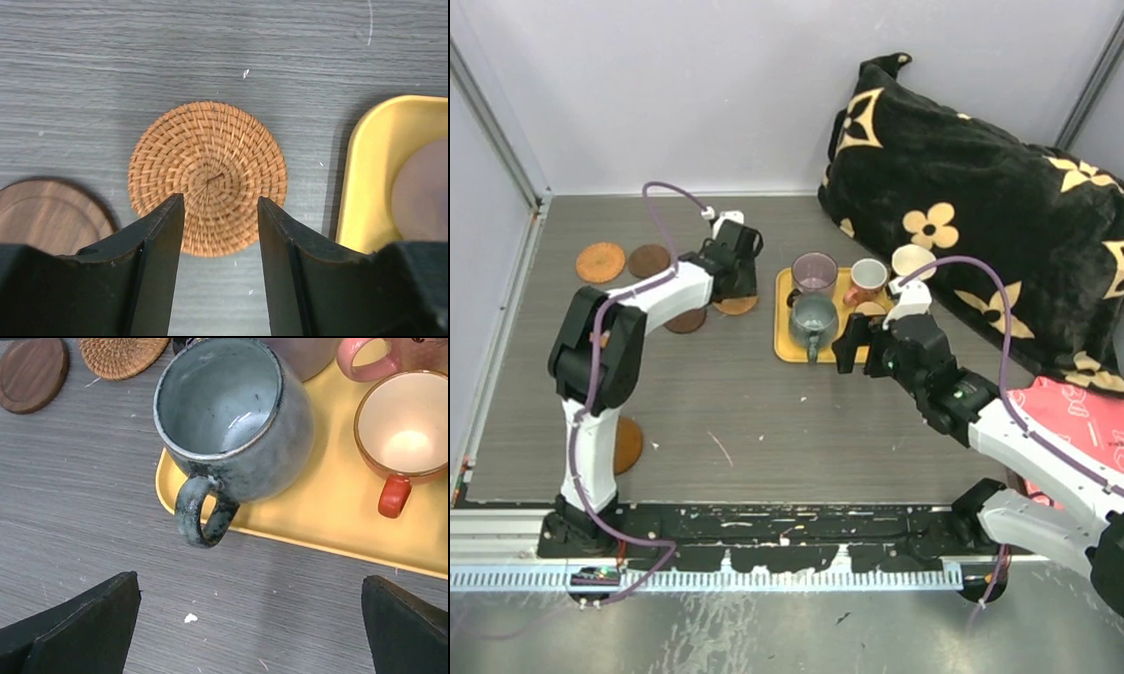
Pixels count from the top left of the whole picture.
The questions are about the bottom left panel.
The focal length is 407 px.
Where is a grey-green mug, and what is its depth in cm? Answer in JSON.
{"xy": [232, 399], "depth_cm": 30.0}
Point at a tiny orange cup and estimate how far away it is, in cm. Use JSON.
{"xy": [413, 426], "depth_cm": 26.4}
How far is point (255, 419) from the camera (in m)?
0.31
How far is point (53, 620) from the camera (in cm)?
9.6
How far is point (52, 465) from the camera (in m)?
0.37
